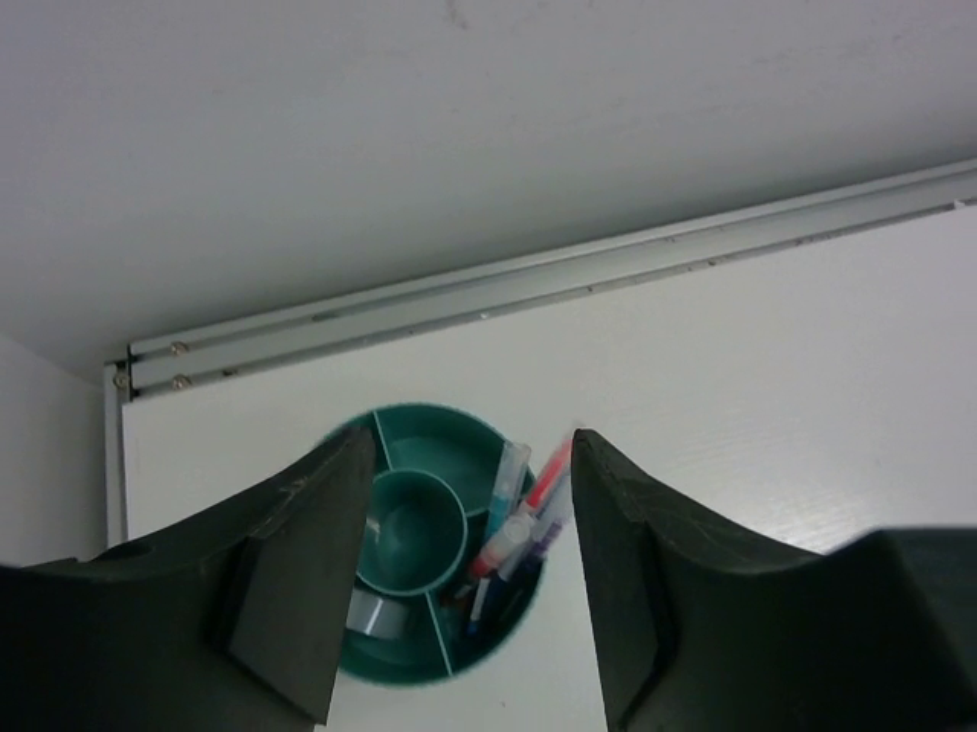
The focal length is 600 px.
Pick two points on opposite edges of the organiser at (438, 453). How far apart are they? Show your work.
Real size ≈ 14.8 cm
Opposite edges: (440, 406), (440, 679)
Apparent size = 679 - 406 = 273 px
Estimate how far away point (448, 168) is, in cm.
41.4
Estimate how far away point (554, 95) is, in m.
0.380
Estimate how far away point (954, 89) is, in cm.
47.8
